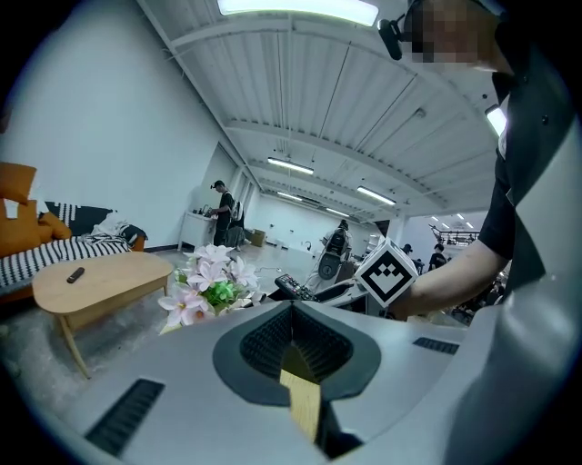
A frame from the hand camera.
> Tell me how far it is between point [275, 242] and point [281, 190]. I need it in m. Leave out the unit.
1.87
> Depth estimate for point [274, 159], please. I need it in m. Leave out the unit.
3.06
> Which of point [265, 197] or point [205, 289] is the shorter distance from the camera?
point [205, 289]
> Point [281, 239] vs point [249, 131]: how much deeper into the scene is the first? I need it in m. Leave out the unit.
2.58
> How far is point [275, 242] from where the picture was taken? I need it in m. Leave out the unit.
4.88
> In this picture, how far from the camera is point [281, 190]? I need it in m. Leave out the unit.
4.80
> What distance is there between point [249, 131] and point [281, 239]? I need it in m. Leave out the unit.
3.44
